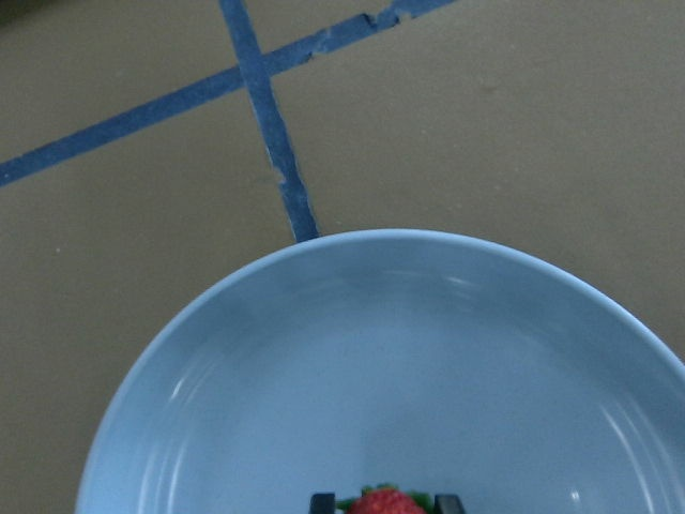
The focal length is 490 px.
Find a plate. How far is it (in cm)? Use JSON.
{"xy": [417, 359], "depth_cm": 16.4}
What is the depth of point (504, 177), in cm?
17.2
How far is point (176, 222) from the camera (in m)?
0.190
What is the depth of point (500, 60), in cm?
17.7
